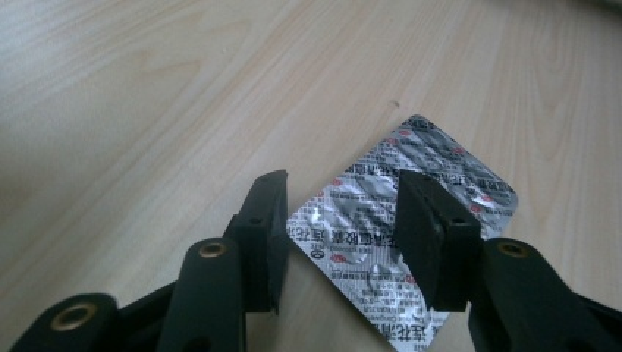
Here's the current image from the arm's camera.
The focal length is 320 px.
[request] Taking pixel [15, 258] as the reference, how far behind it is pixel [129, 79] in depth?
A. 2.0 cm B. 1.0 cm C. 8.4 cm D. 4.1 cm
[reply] D.
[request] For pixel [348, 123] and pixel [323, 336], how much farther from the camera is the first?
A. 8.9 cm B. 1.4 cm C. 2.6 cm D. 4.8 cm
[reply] D.
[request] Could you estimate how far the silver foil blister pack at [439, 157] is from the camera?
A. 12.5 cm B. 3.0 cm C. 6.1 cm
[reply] A.
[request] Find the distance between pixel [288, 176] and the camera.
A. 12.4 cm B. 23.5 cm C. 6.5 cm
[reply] A.
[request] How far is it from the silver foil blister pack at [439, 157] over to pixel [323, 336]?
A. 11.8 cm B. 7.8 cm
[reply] B.
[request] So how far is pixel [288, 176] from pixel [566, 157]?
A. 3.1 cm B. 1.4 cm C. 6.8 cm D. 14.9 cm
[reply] D.
